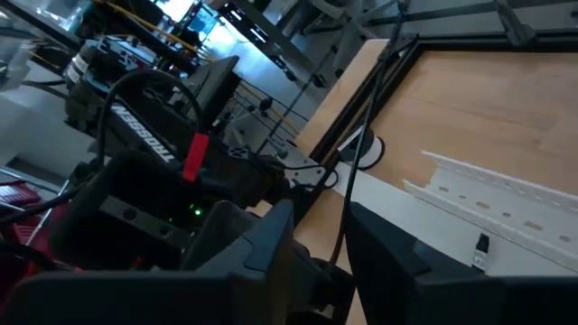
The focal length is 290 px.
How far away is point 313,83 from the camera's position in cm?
233.6

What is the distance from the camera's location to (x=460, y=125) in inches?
15.61

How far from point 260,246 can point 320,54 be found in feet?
8.089

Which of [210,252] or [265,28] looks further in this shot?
[265,28]

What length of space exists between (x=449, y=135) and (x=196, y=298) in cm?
43.4

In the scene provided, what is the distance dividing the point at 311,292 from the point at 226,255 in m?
0.068

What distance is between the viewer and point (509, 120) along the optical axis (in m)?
0.353

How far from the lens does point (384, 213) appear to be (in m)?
0.406

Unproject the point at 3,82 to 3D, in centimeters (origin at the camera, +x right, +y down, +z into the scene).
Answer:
(-351.2, -99.4, 355.2)

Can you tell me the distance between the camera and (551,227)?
0.270m

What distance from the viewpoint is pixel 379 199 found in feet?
1.385

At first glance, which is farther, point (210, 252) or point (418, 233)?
point (418, 233)

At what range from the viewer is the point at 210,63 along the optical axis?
0.979 metres

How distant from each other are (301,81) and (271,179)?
2.126m

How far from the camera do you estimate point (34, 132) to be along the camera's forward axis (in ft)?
12.264

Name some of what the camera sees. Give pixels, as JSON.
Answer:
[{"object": "long thin black plastic ziptie", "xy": [358, 155]}]

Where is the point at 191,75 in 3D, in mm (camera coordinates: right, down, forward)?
(-378, -334, 1103)

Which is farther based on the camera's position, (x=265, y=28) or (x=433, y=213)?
(x=265, y=28)
